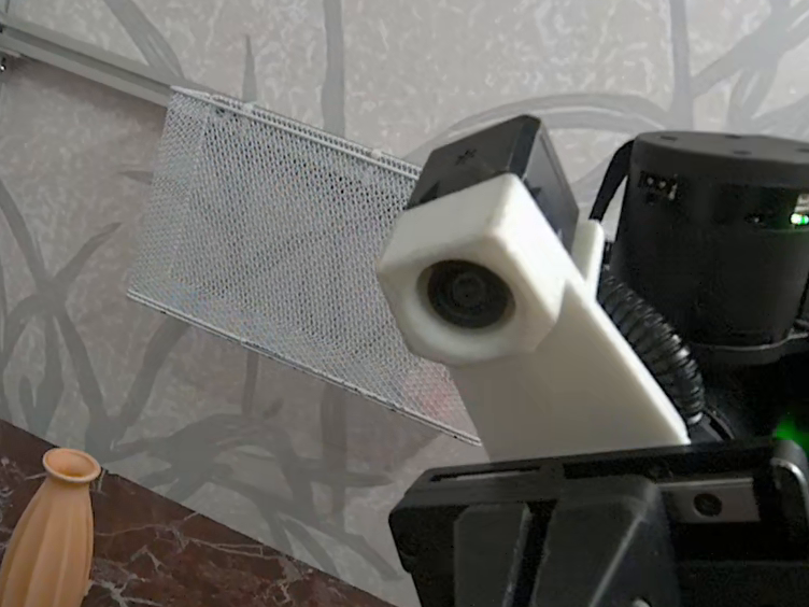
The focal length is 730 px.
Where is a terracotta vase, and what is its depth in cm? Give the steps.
Pixel: (43, 579)
Edge pixels: (13, 533), (90, 561)
Span in pixels = √((90 − 13)² + (561 − 533)²) = 82 px
True span ≈ 5.4 cm
Distance = focal length × true span ÷ span in pixels = 730 × 5.4 ÷ 82 = 48.1 cm
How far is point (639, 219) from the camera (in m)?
0.223
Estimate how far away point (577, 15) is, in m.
0.628
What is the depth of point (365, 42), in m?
0.675
